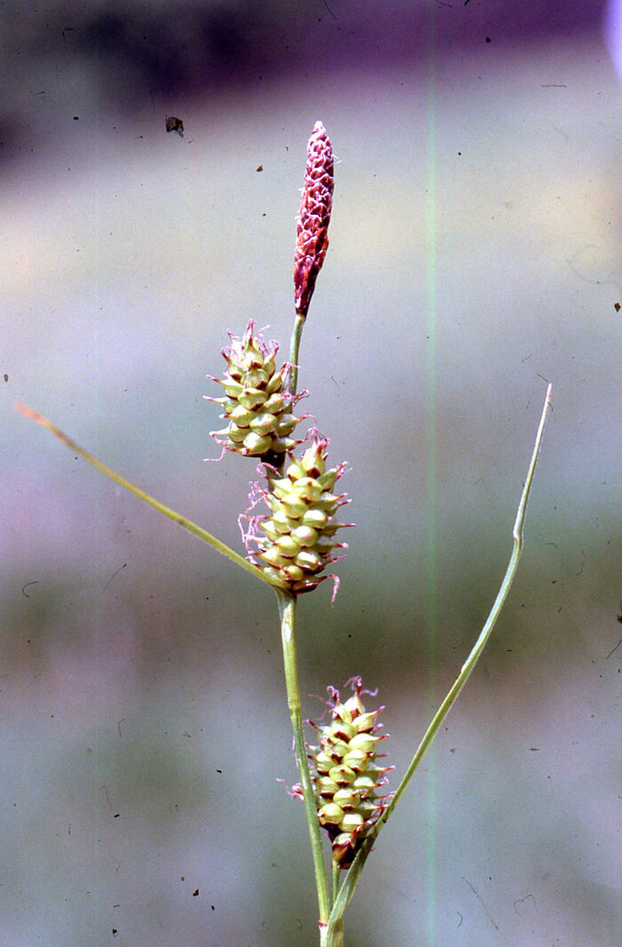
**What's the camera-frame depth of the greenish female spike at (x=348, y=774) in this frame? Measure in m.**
about 0.098 m

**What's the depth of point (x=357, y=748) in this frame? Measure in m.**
about 0.099 m

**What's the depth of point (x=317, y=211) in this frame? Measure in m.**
about 0.098 m

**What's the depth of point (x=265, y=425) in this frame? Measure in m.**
about 0.096 m

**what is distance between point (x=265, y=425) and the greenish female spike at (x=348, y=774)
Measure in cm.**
about 3.0 cm

